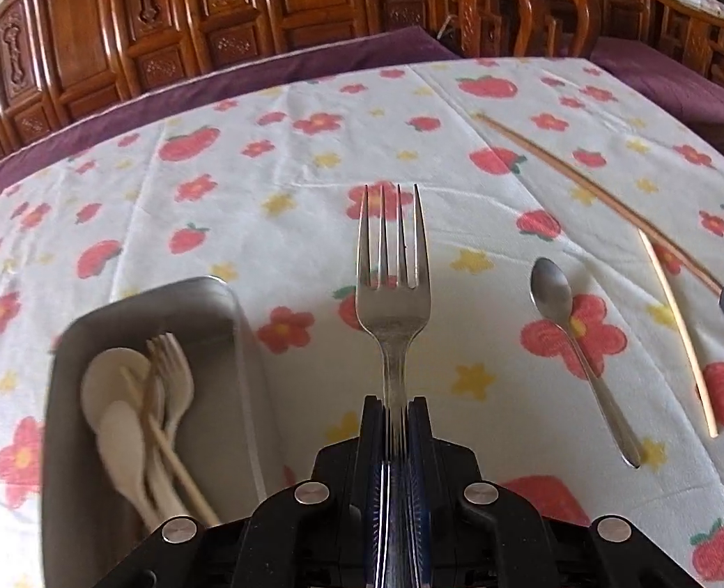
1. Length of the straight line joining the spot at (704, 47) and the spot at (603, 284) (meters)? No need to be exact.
The distance is about 1.28 m.
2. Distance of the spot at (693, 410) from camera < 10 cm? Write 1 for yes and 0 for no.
0
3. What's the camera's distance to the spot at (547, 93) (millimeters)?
That's 478 mm.
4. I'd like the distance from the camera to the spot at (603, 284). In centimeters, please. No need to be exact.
Looks like 26 cm.
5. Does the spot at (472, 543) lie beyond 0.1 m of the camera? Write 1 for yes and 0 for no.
0
